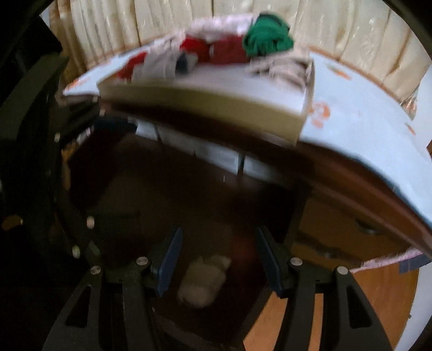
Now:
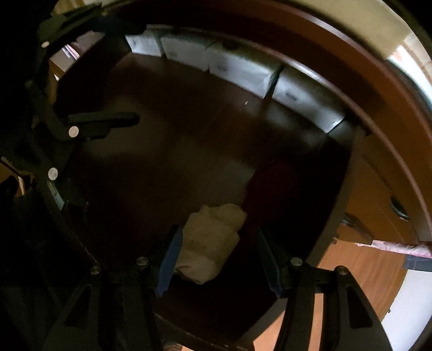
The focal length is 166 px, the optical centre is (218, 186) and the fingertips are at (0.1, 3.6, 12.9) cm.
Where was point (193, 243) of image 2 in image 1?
[193, 279]
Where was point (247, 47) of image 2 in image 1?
[218, 142]
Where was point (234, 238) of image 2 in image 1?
[223, 277]
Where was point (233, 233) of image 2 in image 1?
[222, 273]
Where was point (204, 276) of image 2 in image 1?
[203, 302]
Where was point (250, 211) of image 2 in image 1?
[233, 257]
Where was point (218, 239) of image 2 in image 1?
[211, 277]
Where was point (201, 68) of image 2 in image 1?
[189, 152]
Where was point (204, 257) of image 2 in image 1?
[201, 288]
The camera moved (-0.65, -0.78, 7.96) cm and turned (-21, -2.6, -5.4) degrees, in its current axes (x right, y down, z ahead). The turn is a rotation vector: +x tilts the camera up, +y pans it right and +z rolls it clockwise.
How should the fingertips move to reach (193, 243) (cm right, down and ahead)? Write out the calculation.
Match in image 1: (193, 279)
Lens distortion: too large to triangulate
Estimated depth ≈ 13.8 cm
Right of the camera ≈ -2.1 cm
Down from the camera ≈ 5.0 cm
Offset = (right, down, depth) - fingertips = (-2.1, 5.0, 13.8) - (0.1, 3.6, 12.9) = (-2.2, 1.4, 0.9) cm
Between the fingers? maybe
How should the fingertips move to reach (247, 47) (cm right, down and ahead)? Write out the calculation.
Match in image 1: (218, 142)
Lens distortion: too large to triangulate
Estimated depth ≈ 15.3 cm
Right of the camera ≈ 3.8 cm
Down from the camera ≈ -17.5 cm
Offset = (right, down, depth) - fingertips = (3.8, -17.5, 15.3) - (0.1, 3.6, 12.9) = (3.7, -21.1, 2.4) cm
Between the fingers? no
